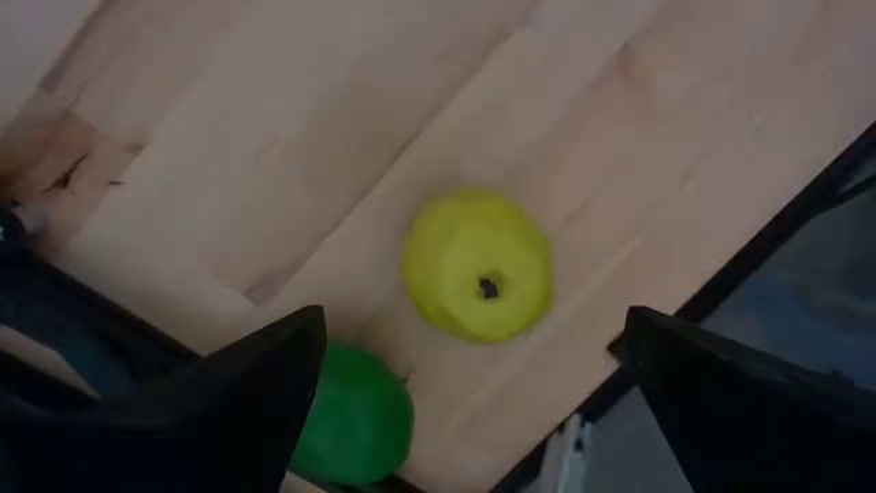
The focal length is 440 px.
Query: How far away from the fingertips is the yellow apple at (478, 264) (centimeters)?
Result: ~8.1 cm
